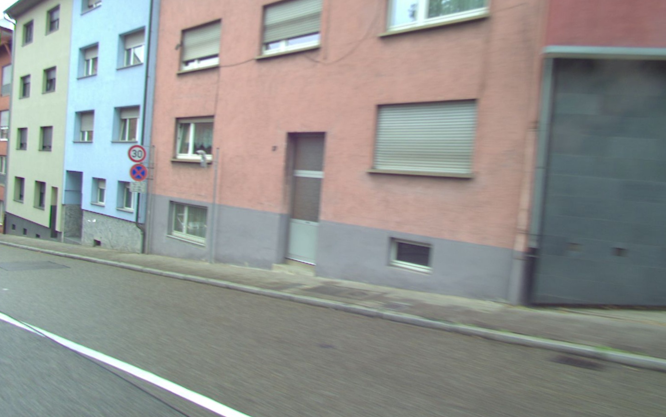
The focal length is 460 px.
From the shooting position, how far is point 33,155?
23.0m

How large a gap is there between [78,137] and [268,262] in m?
13.6

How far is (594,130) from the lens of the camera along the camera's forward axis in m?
7.21

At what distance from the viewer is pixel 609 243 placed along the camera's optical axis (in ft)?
23.6

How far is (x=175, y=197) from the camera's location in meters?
14.4

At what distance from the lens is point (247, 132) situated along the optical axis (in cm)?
1222

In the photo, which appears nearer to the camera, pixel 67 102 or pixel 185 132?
pixel 185 132

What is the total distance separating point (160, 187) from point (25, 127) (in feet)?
48.4

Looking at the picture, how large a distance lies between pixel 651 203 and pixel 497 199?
209 cm

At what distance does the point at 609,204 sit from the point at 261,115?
26.1 feet

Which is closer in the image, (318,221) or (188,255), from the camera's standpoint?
(318,221)

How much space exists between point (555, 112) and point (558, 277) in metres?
2.52

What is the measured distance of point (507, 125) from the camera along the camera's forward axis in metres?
7.90

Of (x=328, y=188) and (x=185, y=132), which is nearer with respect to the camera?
(x=328, y=188)

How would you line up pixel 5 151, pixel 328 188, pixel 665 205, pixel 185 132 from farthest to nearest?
pixel 5 151 → pixel 185 132 → pixel 328 188 → pixel 665 205

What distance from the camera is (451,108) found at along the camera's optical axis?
8643 mm

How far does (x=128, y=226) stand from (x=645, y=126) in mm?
15210

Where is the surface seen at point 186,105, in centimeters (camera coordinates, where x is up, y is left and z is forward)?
(314, 465, 1419)

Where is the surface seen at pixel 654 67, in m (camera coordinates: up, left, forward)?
(2.03, -4.73, 7.02)

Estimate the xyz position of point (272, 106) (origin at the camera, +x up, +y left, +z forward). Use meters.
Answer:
(2.54, 1.54, 11.63)

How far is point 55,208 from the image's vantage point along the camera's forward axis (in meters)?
21.5

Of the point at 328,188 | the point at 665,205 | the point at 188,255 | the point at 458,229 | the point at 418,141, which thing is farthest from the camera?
the point at 188,255

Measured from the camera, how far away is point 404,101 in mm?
9187
